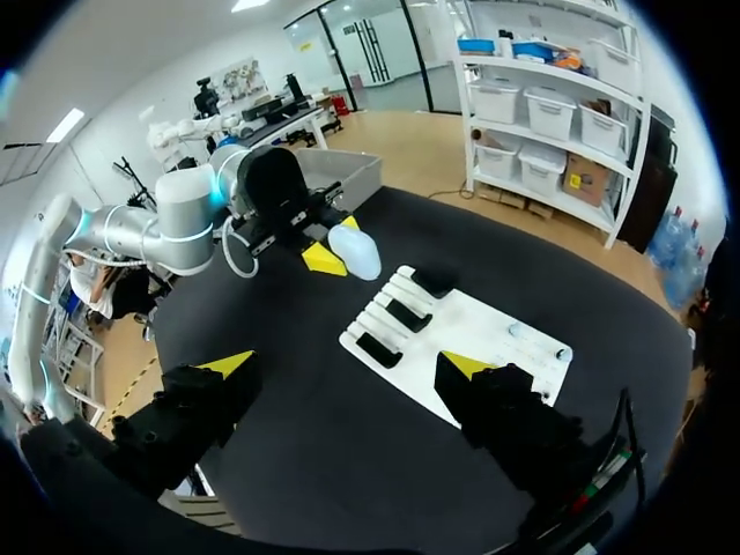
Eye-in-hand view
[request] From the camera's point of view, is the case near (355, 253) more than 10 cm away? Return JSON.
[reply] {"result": true}
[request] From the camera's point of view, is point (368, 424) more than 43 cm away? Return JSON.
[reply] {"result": false}
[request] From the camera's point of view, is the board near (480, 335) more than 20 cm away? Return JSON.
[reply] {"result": true}
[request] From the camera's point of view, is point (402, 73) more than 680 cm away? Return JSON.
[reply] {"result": false}
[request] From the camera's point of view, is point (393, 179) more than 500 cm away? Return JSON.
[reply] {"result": false}
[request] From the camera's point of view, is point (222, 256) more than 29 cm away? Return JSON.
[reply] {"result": true}
